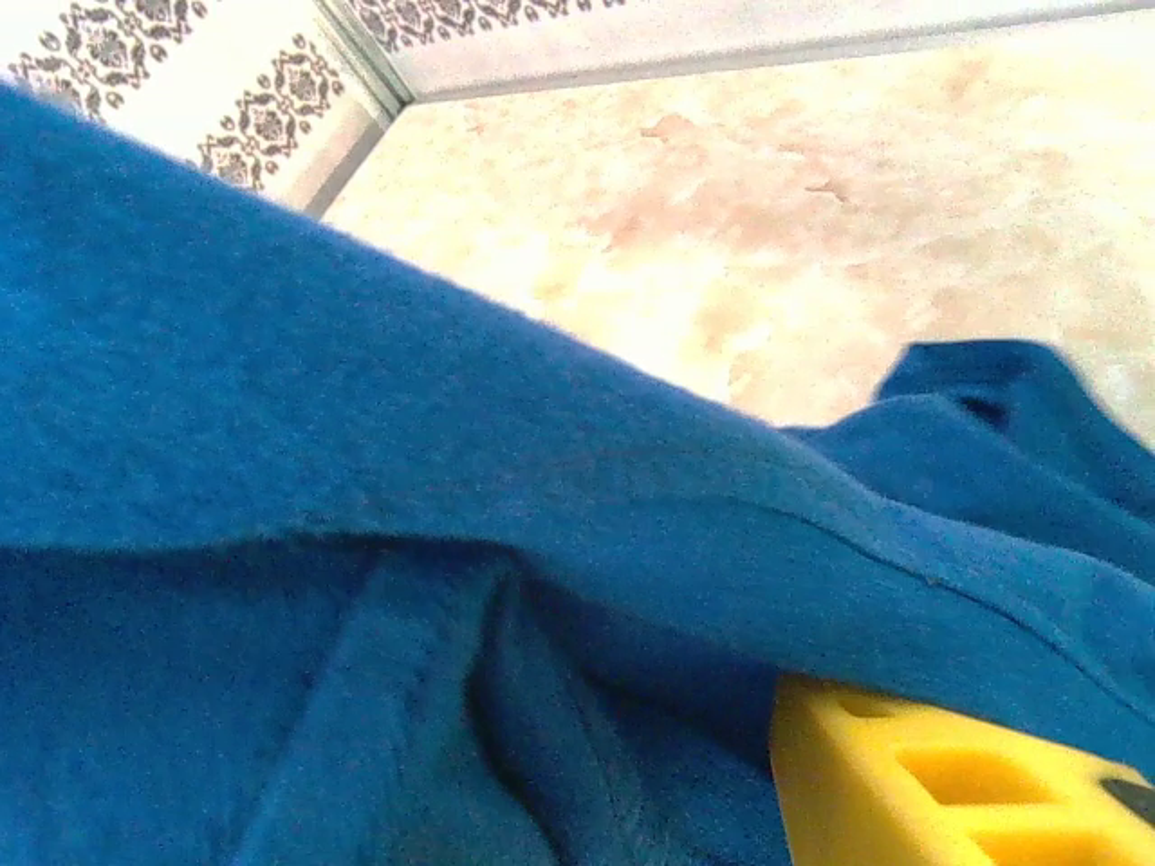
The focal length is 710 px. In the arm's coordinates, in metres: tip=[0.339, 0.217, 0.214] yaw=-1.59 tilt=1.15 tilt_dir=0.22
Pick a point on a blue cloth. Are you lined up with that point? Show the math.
Blue cloth: at (387, 578)
Spot straight below the gripper: (582, 708)
Error right in the image ≈ 0.001 m
Error up in the image ≈ 0.001 m
Image right, in the arm's axes = (cos(yaw), sin(yaw)) = (cos(-1.59), sin(-1.59)) = (-0.019, -1.000)
Image up, in the arm's axes = (-sin(yaw), cos(yaw)) = (1.000, -0.019)
Move = error right × image right + error up × image up = 0.001 × (-0.019, -1.000) + 0.001 × (1.000, -0.019) = (0.001, -0.001) m
Goal = tip + move = (0.339, 0.217) + (0.001, -0.001) = (0.340, 0.216) m
Length of the move = √(0.001² + (-0.001)²) = 0.001 m
Lined up (within 0.02 m)? 0.001 < 0.02, so yes
